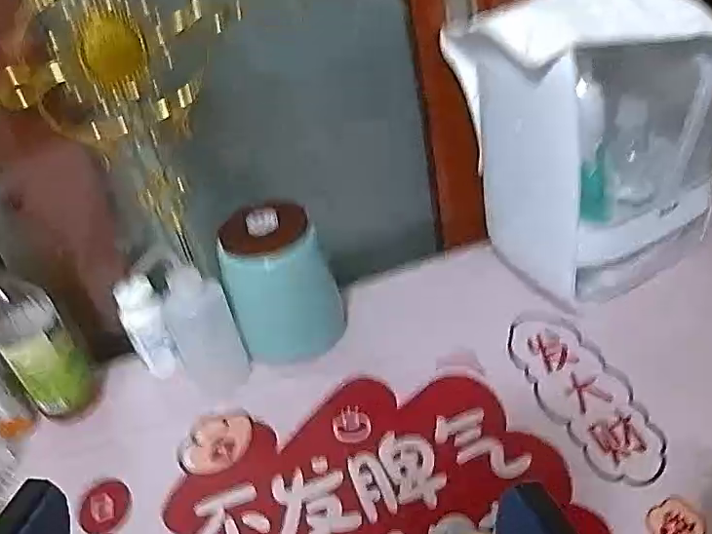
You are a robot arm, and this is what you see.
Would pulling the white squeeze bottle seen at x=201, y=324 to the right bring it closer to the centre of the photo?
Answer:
yes
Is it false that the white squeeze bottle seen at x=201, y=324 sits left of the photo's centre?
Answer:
no
